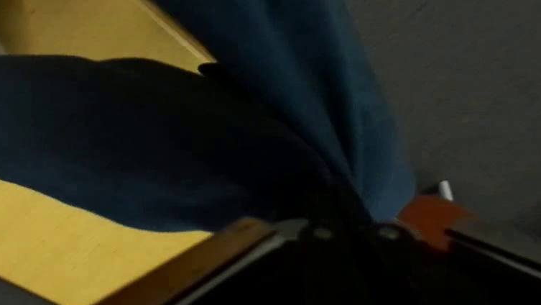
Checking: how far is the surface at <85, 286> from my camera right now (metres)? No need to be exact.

0.8

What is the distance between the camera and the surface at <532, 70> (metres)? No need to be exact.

1.7

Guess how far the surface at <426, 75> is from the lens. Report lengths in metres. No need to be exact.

1.6

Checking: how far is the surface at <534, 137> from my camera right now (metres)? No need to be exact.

1.8

